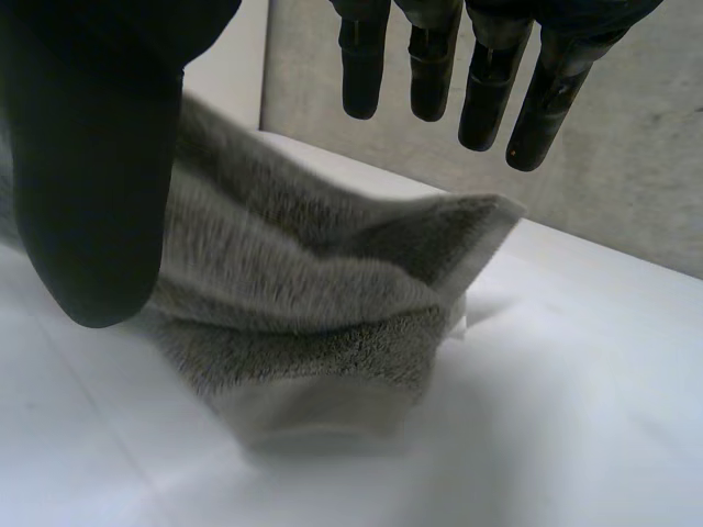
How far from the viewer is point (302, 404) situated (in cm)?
17.4

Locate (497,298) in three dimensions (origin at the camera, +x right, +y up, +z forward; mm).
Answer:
(113, -29, 326)

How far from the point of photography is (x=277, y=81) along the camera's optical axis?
85.1cm

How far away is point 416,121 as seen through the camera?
2.167 ft

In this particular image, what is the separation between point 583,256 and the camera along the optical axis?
0.469 metres

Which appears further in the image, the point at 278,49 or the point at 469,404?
the point at 278,49

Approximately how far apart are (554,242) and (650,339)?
0.689 ft

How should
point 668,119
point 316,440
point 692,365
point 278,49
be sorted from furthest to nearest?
point 278,49
point 668,119
point 692,365
point 316,440

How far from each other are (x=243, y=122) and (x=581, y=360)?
760 mm

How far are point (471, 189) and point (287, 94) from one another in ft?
1.397

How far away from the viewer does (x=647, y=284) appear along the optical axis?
16.56 inches

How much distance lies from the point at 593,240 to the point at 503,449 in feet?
1.425

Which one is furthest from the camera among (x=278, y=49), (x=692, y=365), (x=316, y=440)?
(x=278, y=49)

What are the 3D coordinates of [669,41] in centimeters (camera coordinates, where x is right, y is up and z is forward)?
(33.6, 22.9, 44.8)

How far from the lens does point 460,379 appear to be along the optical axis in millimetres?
226

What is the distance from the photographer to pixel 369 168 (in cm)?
71.6

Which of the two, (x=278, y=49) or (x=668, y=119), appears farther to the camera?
(x=278, y=49)

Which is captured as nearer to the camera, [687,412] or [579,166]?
[687,412]

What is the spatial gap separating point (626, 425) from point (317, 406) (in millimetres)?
159

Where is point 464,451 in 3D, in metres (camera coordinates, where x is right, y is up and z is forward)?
(0.049, -0.081, 0.182)

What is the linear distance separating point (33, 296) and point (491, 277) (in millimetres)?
321

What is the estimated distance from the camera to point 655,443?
0.678 ft

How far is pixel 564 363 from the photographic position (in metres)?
0.257
